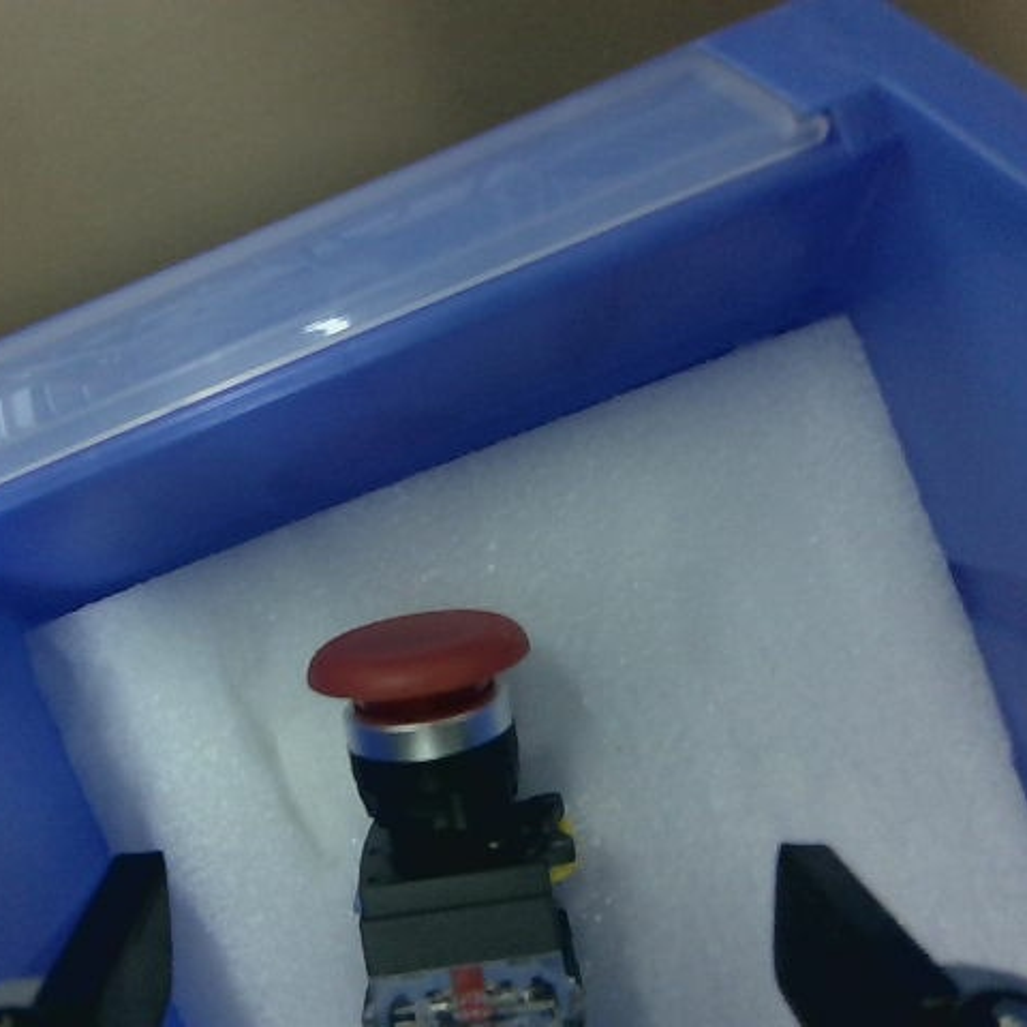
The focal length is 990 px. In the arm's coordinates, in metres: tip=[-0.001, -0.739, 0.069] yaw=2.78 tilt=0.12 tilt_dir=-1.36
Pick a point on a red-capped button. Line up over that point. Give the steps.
Red-capped button: at (420, 662)
Going straight down, the gripper lands at: (463, 867)
Offset right in the picture ≈ -0.007 m
Offset up in the picture ≈ 0.035 m
Picture right, in the arm's axes = (cos(yaw), sin(yaw)) = (cos(2.78), sin(2.78)) = (-0.935, 0.354)
Picture up, in the arm's axes = (-sin(yaw), cos(yaw)) = (-0.354, -0.935)
Move = offset right · picture right + offset up · picture up = -0.007 · (-0.935, 0.354) + 0.035 · (-0.354, -0.935) = (-0.006, -0.035) m
Target = tip + move = (-0.001, -0.739) + (-0.006, -0.035) = (-0.007, -0.774) m
Distance to move = √((-0.006)² + (-0.035)²) = 0.036 m
Lined up already (within 0.02 m)? 0.036 ≥ 0.02, so no
